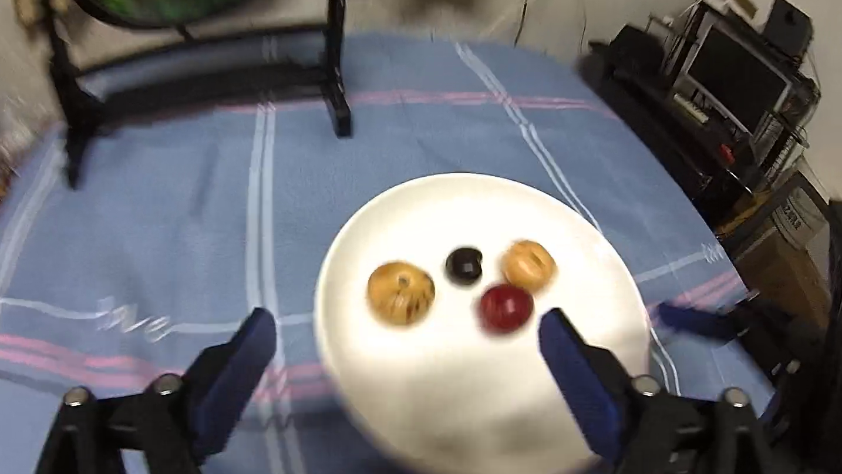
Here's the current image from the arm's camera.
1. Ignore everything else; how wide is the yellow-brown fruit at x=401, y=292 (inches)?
Edge to edge, the yellow-brown fruit at x=401, y=292 spans 1.7 in.
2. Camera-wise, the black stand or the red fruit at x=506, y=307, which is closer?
Looking at the black stand and the red fruit at x=506, y=307, the camera sits closer to the red fruit.
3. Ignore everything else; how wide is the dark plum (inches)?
The span of the dark plum from edge to edge is 1.1 in.
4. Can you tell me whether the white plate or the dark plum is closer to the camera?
In the comparison between the white plate and the dark plum, the closer to the camera is the white plate.
